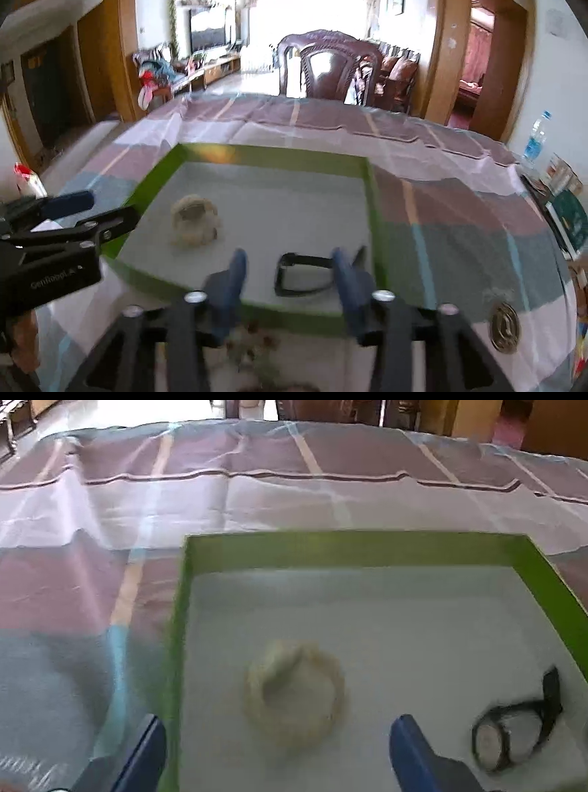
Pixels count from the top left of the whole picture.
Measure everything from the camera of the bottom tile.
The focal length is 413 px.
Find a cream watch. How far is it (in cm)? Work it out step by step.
Location: (294, 692)
Edges: (259, 735), (328, 654)
Span in the image = √((328 - 259)² + (735 - 654)²) = 106 px
True span ≈ 6.6 cm
Depth = focal length × true span / span in the image = 413 × 6.6 / 106 = 25.7 cm
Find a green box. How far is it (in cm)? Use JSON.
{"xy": [174, 672], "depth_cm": 20.2}
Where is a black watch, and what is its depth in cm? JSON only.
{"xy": [518, 726], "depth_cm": 24.4}
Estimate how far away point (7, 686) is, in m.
0.259
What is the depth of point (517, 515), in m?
0.467
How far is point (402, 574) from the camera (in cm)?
31.1
